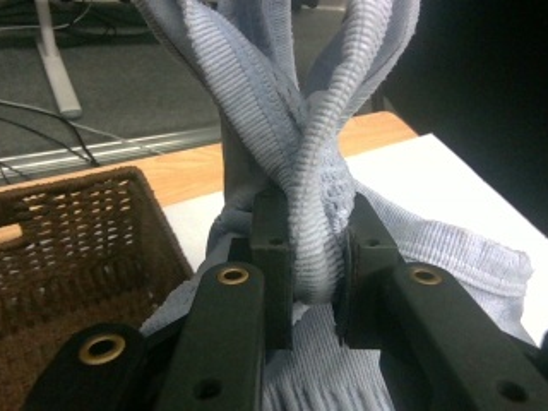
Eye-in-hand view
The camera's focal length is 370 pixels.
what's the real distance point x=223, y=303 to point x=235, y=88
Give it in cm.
5.2

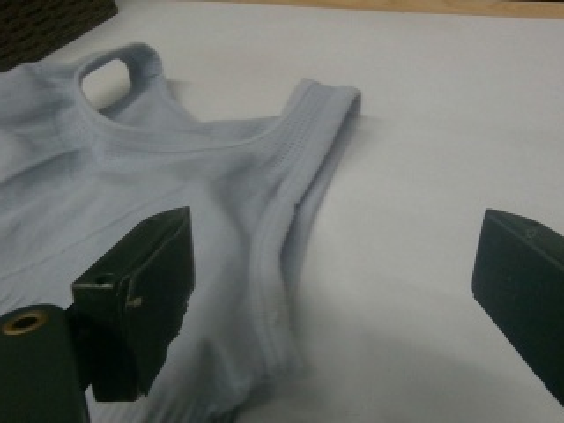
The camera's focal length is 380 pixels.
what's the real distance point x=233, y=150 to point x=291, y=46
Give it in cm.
16.7

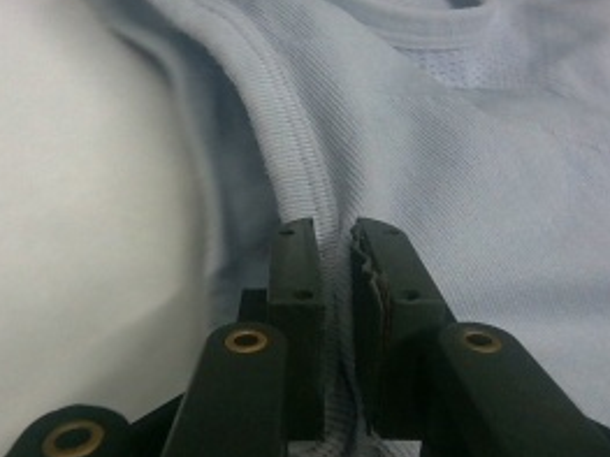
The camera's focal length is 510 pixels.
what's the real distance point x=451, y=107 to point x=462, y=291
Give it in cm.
7.6

